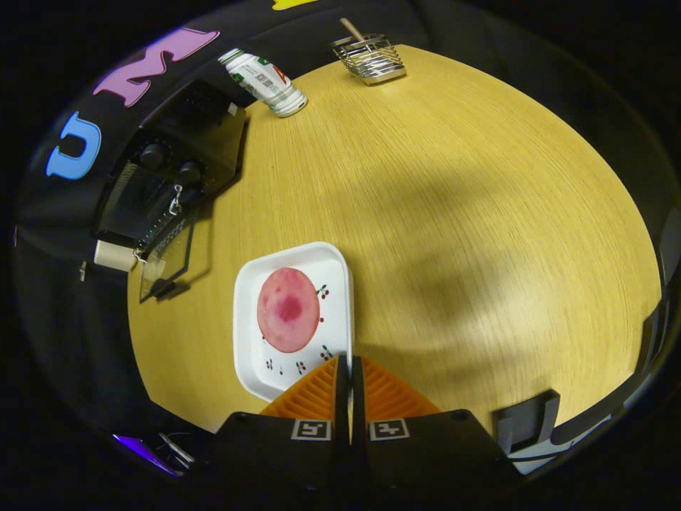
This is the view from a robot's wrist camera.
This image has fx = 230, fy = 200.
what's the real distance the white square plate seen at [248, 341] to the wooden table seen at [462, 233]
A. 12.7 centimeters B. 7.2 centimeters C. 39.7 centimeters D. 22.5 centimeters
D. 22.5 centimeters
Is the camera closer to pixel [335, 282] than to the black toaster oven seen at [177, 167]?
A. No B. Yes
B. Yes
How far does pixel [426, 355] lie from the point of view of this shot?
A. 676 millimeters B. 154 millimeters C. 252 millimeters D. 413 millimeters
B. 154 millimeters
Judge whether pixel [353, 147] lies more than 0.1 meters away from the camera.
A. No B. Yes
B. Yes
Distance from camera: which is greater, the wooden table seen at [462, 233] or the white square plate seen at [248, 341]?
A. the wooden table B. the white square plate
B. the white square plate
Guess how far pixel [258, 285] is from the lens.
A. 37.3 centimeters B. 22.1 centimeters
B. 22.1 centimeters
